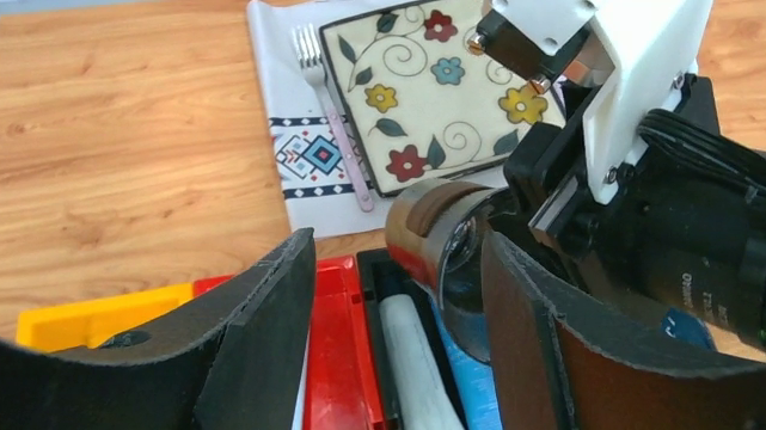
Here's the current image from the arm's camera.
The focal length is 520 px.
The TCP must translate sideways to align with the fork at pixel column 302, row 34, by 106 mm left.
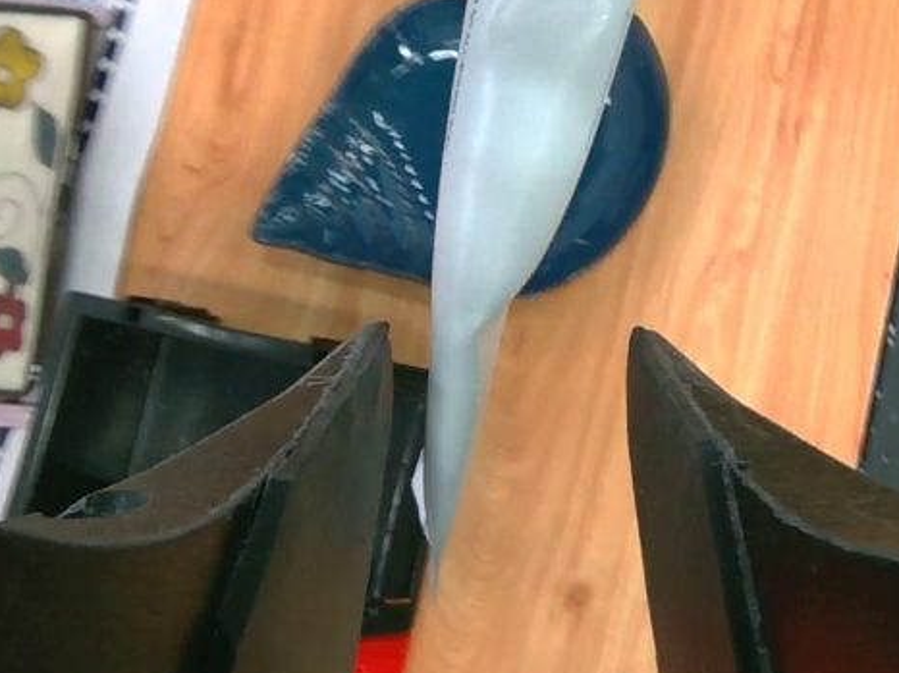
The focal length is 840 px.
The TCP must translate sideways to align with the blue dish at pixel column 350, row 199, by 82 mm left.
